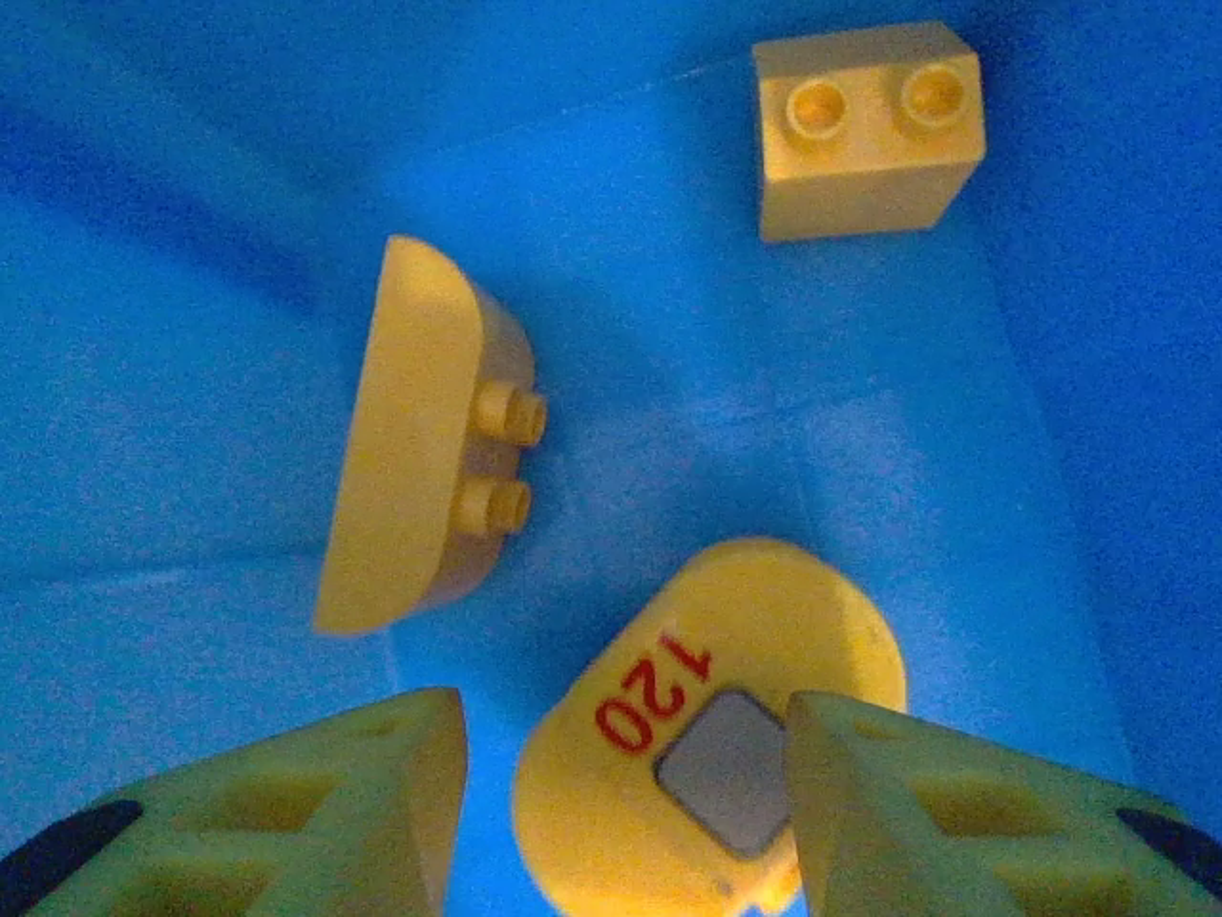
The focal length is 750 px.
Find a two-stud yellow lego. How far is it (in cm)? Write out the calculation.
Pixel: (867, 132)
Edges: (761, 140), (983, 121)
Span in pixels = √((983 - 761)² + (140 - 121)²) = 223 px
Actual span ≈ 3.3 cm
Distance from the camera = focal length × actual span / span in pixels = 750 × 3.3 / 223 = 11.1 cm
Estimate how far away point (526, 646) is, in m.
0.142
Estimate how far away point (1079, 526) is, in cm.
12.4
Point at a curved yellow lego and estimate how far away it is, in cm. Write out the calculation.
Pixel: (411, 449)
Edges: (412, 609), (474, 287)
Span in pixels = √((474 - 412)² + (609 - 287)²) = 328 px
Actual span ≈ 5.1 cm
Distance from the camera = focal length × actual span / span in pixels = 750 × 5.1 / 328 = 11.7 cm
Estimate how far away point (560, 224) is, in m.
0.143
